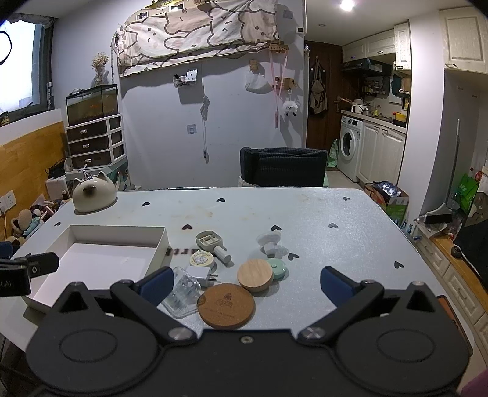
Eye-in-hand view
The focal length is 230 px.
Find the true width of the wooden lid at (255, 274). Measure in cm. 6.6 cm
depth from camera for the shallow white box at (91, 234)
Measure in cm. 50.2 cm
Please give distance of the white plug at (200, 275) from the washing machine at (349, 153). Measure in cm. 290.2 cm
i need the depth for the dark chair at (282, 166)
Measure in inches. 36.0 in
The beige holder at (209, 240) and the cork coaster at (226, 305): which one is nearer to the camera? The cork coaster
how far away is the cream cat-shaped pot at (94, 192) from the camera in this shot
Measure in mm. 639 mm
